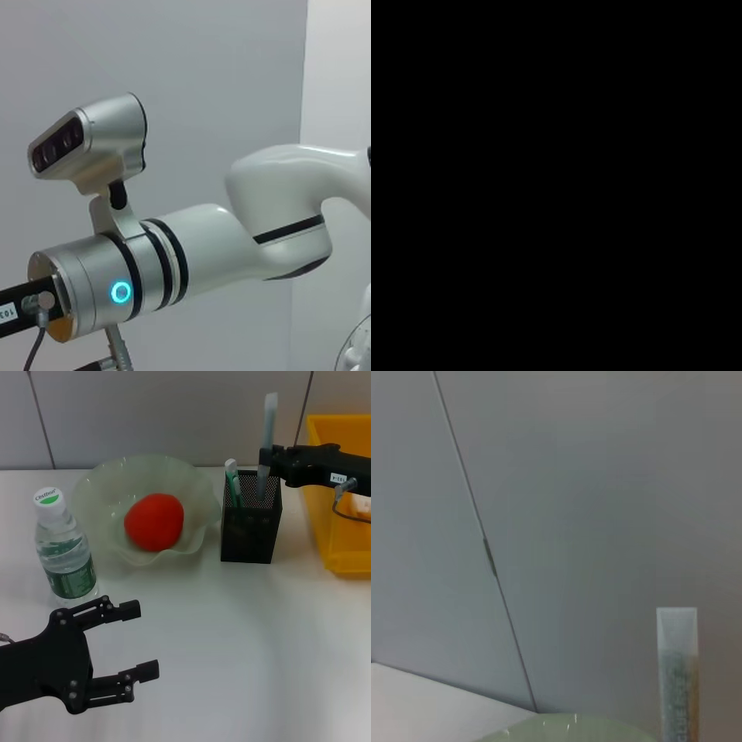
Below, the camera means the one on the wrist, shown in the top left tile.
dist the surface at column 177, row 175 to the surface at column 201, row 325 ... 171 millimetres.
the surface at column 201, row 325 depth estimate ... 848 millimetres.
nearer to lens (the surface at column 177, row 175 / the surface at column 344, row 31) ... The surface at column 177, row 175.
